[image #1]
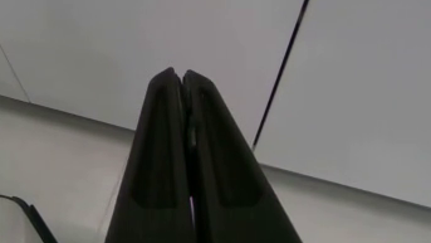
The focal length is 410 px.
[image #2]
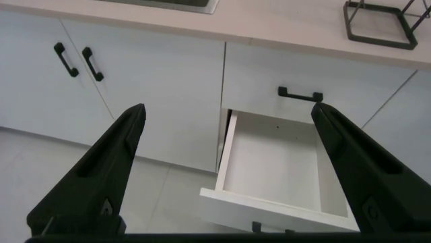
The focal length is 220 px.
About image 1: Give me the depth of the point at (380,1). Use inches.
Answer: 13.2 inches
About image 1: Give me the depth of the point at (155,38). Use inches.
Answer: 16.8 inches
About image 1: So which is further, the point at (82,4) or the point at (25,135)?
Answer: the point at (25,135)
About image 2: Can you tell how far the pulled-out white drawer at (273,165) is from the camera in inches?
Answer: 26.2 inches
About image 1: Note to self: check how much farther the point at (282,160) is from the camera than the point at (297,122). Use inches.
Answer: 3.2 inches
